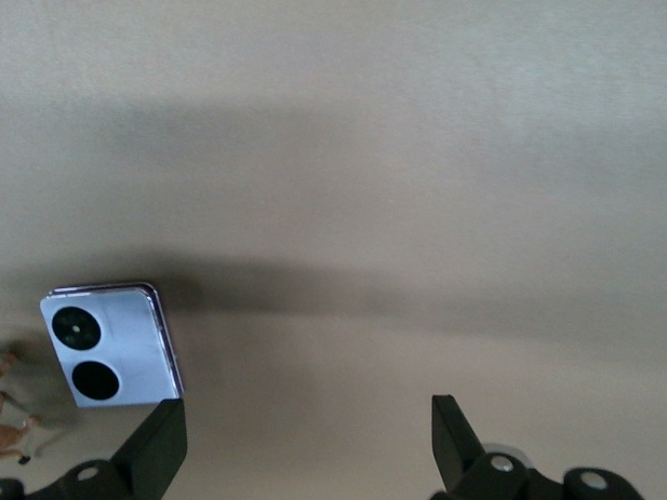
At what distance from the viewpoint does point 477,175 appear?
233mm

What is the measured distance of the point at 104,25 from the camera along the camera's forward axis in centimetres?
21.8

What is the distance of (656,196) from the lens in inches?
9.05

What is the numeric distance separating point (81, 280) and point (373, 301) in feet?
0.61

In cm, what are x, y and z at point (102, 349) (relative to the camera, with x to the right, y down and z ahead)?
(-14.6, 6.3, 26.4)

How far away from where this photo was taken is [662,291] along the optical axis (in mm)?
248

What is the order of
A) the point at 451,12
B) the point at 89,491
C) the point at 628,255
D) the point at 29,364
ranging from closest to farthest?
the point at 89,491
the point at 451,12
the point at 628,255
the point at 29,364

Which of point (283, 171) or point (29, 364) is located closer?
point (283, 171)

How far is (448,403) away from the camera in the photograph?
0.14 m

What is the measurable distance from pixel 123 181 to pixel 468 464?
22.9 centimetres

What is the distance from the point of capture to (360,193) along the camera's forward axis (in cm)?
24.0

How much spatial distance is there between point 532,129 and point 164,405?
218 mm

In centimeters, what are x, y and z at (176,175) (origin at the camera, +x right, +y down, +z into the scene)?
(-9.1, -4.3, 24.2)

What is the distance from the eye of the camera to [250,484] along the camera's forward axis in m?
0.32

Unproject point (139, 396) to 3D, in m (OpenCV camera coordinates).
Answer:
(-0.128, 0.098, 0.276)

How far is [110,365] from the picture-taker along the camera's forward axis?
0.27 m

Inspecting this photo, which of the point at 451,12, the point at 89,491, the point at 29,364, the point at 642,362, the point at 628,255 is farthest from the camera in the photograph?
the point at 29,364

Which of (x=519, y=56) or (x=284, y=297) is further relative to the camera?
(x=284, y=297)

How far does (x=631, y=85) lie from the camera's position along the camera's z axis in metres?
0.21

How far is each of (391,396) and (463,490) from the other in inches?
7.83

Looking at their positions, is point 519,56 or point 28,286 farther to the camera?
point 28,286

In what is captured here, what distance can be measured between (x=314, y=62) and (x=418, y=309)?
15.6 cm

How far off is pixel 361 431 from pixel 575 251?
18.6 centimetres
